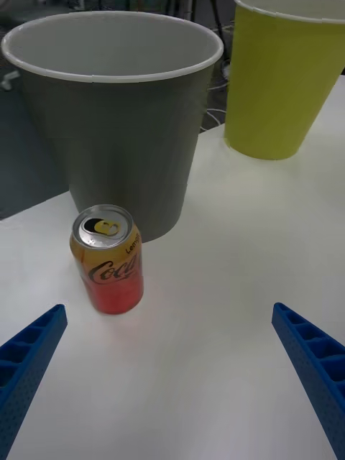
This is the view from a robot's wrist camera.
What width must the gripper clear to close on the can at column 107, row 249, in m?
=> About 0.060 m.
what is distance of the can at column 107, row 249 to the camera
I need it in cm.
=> About 24.0 cm.
